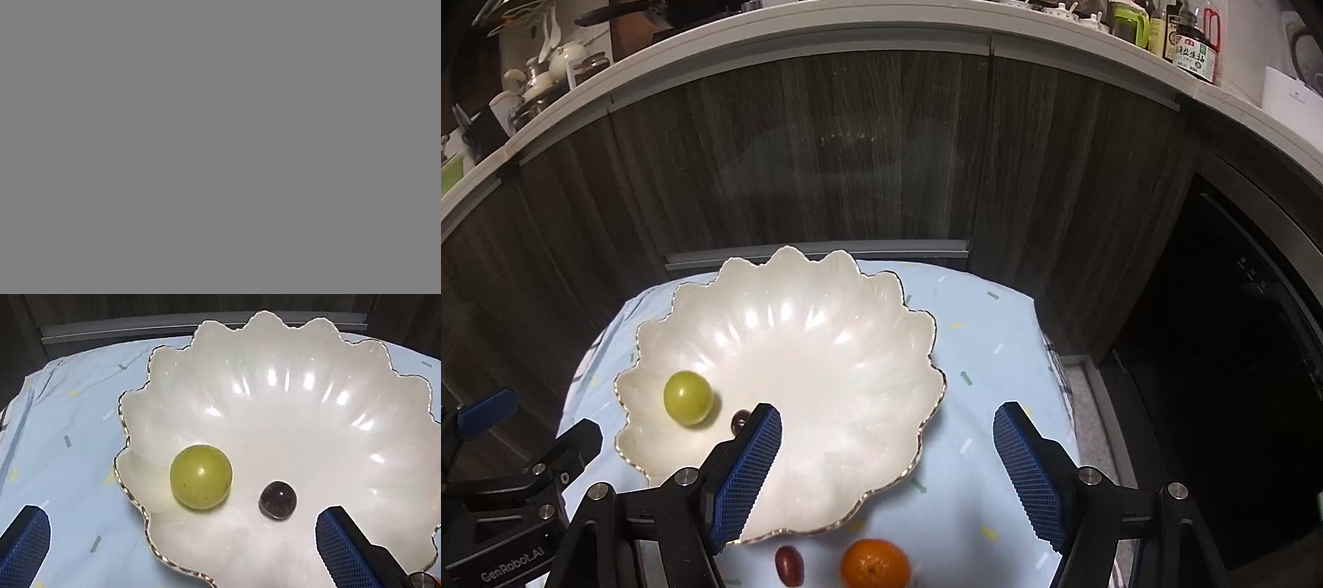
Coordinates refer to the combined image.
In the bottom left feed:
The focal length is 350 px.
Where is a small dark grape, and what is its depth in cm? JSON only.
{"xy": [277, 498], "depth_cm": 25.2}
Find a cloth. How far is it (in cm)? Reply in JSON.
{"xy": [84, 481], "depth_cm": 29.9}
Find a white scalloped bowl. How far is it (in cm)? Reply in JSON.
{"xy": [328, 413], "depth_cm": 32.8}
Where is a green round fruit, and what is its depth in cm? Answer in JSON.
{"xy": [201, 478], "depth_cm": 24.9}
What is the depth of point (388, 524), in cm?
24.1
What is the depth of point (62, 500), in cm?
28.6
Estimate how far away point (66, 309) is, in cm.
53.0
